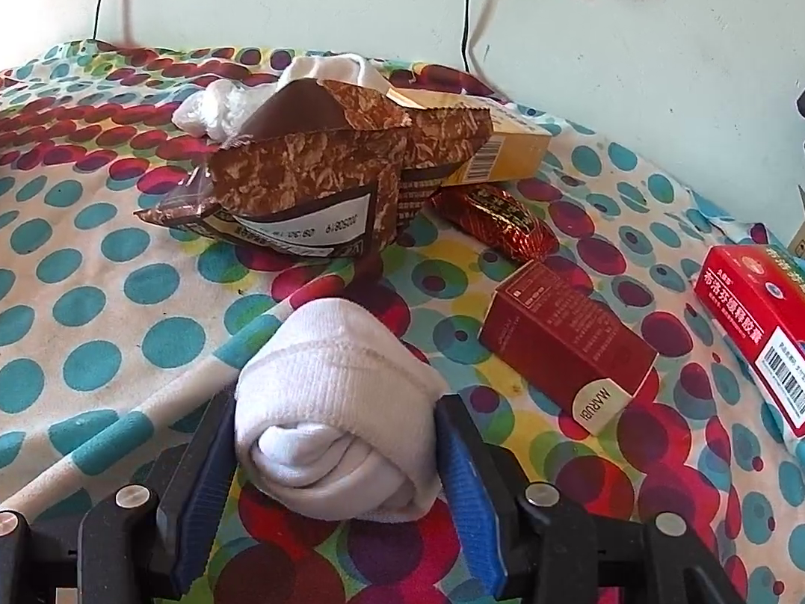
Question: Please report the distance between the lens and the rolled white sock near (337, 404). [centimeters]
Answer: Approximately 9.5 centimeters.

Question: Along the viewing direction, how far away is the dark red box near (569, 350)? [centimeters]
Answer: Roughly 13.6 centimeters.

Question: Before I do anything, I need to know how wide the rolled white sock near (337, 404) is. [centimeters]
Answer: Something like 4.7 centimeters.

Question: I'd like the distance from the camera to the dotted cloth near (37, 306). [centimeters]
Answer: Somewhere near 17.3 centimeters.

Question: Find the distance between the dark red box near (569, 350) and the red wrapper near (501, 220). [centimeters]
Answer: approx 8.1 centimeters

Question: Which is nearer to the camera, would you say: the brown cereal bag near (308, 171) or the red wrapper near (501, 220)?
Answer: Going with the brown cereal bag.

